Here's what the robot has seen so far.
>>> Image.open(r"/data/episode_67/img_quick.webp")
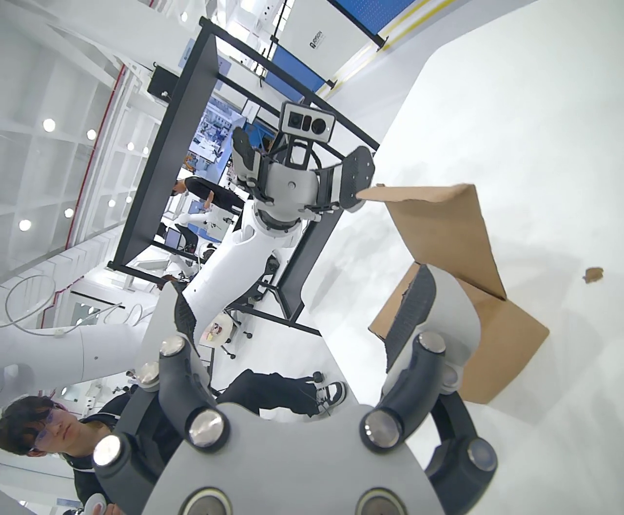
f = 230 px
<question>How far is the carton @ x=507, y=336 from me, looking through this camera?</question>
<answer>15.8 centimetres</answer>
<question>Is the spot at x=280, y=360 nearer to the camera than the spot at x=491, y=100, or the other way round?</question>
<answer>the spot at x=491, y=100</answer>
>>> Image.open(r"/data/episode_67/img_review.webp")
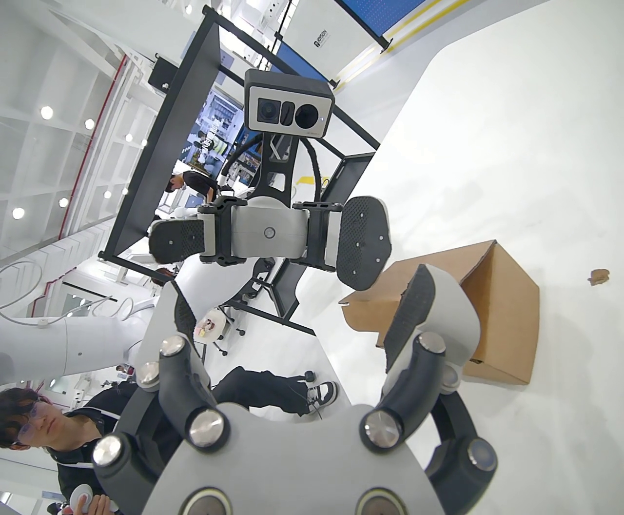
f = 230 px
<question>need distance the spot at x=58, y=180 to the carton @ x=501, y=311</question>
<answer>622.8 centimetres</answer>
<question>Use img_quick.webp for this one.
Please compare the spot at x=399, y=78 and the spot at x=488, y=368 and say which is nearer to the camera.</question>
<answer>the spot at x=488, y=368</answer>
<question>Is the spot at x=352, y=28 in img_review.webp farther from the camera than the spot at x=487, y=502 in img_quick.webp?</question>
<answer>yes</answer>
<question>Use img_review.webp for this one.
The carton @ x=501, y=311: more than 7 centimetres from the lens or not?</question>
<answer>yes</answer>
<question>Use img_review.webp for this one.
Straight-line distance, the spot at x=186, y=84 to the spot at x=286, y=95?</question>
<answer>68.3 centimetres</answer>
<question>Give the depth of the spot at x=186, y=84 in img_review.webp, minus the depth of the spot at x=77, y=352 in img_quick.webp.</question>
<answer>31.3 centimetres</answer>
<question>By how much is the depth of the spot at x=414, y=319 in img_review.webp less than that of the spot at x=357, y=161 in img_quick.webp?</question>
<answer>14.2 centimetres</answer>
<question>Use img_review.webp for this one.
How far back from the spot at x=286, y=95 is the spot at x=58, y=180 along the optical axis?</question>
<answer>391.7 centimetres</answer>
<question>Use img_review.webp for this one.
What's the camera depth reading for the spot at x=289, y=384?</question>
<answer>96.2 centimetres</answer>
